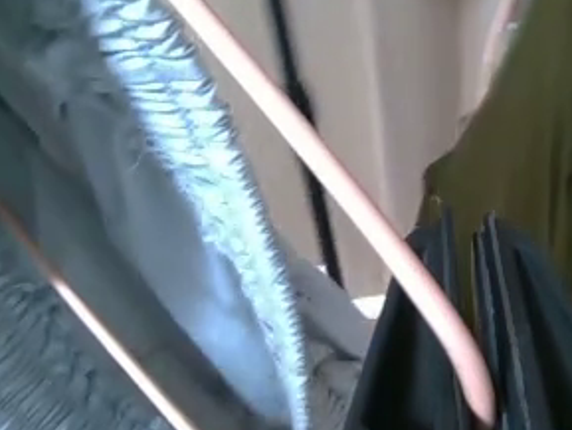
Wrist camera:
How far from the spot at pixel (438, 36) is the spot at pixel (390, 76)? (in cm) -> 9.3
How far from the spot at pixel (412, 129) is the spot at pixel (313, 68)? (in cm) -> 15.4
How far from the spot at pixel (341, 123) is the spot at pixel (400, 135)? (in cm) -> 9.3
